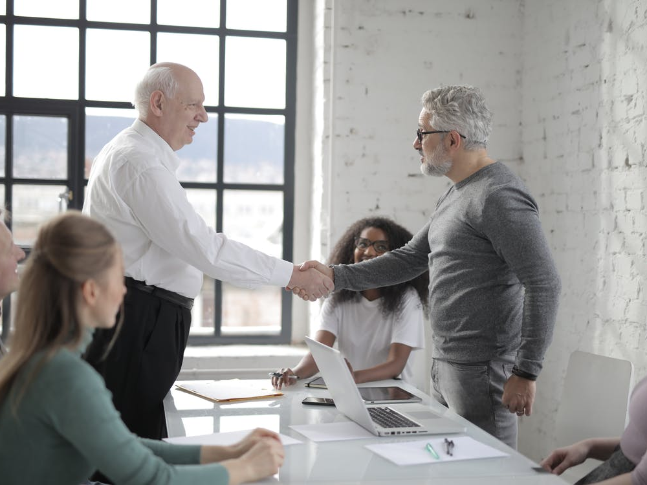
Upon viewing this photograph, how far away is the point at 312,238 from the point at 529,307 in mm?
1926

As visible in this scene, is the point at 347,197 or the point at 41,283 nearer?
the point at 41,283

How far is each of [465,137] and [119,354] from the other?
1277 mm

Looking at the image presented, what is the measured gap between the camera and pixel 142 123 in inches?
102

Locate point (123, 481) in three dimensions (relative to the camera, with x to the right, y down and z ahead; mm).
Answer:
(-326, 389, 1207)

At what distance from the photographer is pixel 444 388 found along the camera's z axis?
2286mm

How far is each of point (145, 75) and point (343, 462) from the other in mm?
1663

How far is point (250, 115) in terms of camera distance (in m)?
3.91

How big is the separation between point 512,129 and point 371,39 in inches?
33.3

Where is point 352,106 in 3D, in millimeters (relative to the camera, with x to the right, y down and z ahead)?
(140, -663, 3613)

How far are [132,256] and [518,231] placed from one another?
1.20m

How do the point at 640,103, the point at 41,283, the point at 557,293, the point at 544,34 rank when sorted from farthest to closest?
the point at 544,34 → the point at 640,103 → the point at 557,293 → the point at 41,283

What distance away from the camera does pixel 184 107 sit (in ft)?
8.58

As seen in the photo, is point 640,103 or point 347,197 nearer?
point 640,103

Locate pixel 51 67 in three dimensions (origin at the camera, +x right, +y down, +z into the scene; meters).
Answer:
(-1.35, -0.87, 3.69)

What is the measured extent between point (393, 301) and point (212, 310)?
132 centimetres

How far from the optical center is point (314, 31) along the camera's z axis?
3.88m

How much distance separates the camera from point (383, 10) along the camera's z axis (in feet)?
11.9

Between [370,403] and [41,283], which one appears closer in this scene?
[41,283]

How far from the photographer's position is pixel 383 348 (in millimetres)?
2906

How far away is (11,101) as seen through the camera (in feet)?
11.9

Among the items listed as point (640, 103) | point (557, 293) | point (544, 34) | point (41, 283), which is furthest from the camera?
point (544, 34)

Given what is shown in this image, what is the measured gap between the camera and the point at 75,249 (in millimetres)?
1236
